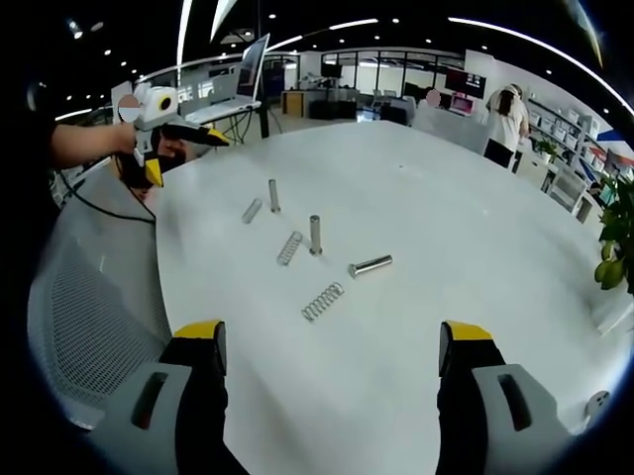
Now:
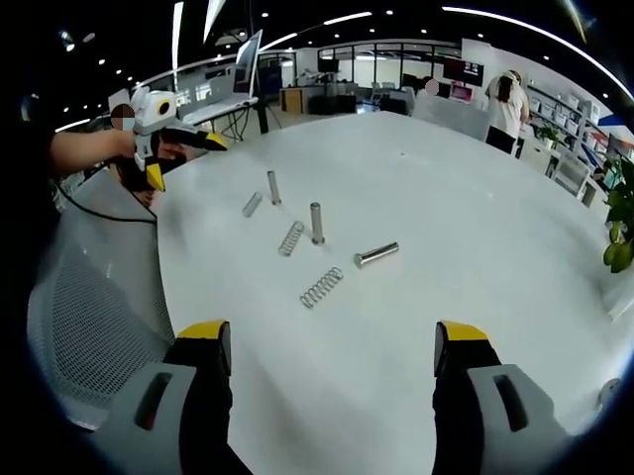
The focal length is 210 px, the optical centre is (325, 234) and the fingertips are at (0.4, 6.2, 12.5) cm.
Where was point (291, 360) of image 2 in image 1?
[287, 369]
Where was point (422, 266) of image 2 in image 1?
[415, 279]
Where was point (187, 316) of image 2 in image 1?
[185, 318]
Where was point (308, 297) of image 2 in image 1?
[309, 311]
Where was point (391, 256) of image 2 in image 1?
[385, 268]
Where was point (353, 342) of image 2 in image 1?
[348, 354]
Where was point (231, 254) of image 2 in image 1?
[230, 261]
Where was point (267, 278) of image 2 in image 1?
[266, 287]
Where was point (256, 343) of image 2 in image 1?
[251, 351]
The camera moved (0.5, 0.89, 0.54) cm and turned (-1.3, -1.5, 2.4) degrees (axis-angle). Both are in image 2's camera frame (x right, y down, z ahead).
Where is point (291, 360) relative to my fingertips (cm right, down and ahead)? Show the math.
Same point in image 1: (287, 369)
Lens distortion: too large to triangulate
Estimated depth: about 16.0 cm
Right of the camera: about -3.0 cm
Down from the camera: about 11.2 cm
Offset = (right, down, depth) - fingertips = (-3.0, 11.2, 16.0) - (0.4, 6.2, 12.5) = (-3.4, 5.0, 3.5) cm
Between the fingers? no
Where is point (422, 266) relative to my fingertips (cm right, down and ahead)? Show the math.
Same point in image 1: (415, 279)
Lens distortion: small
Without the rotation = (415, 279) rotated by (1.3, 1.5, -2.4) degrees = (423, 271)
Parallax in y = 271 - 266 = 5 px, too small to triangulate
Estimated depth: about 23.4 cm
Right of the camera: about 11.8 cm
Down from the camera: about 4.0 cm
Offset = (right, down, depth) - fingertips = (11.8, 4.0, 23.4) - (0.4, 6.2, 12.5) = (11.4, -2.2, 10.9) cm
Between the fingers? no
